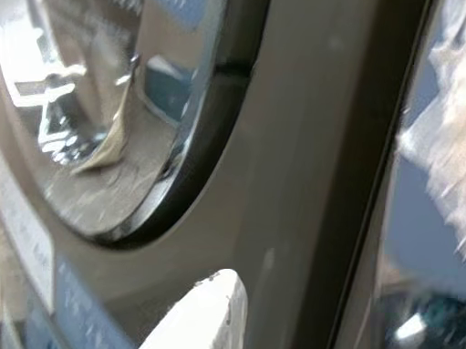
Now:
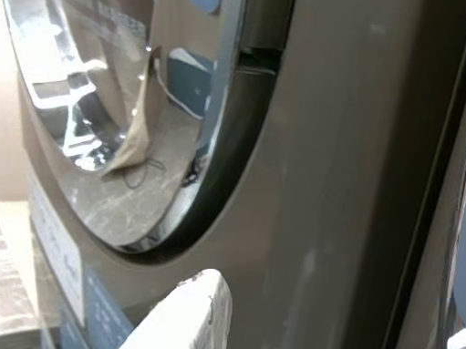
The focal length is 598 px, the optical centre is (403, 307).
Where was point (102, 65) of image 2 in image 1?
[82, 68]
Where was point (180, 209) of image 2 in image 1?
[152, 202]
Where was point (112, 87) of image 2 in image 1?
[90, 90]
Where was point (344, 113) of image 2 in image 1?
[302, 121]
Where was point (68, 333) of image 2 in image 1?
[34, 322]
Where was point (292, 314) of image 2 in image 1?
[252, 296]
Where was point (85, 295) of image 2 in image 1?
[54, 283]
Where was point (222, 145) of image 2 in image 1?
[196, 146]
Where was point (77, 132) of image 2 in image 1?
[50, 130]
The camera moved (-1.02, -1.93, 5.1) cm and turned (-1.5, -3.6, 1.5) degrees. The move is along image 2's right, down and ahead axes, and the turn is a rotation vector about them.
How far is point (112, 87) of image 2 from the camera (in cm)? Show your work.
In image 1: (90, 90)
Lens distortion: small
With the camera's turn undone = (90, 90) rotated by (1.5, 3.6, -1.5) degrees = (128, 87)
Parallax in x = 128 − 112 = 16 px
Pixels from centre = 128 − 403 = -275 px
Depth = (focal length × move right − pixels from centre × move ahead) / parallax = (598 × (-1.02) − (-275) × 5.1) / 16 = (-609.96 − (-1402.5)) / 16 = 792.54 / 16 = 49.5 cm
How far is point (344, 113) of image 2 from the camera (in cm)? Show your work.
In image 1: (302, 121)
Lens distortion: small
With the camera's turn undone = (302, 121) rotated by (1.5, 3.6, -1.5) degrees = (335, 108)
Parallax in x = 335 − 344 = -9 px, too small to triangulate
Estimated depth ≈ 28.1 cm
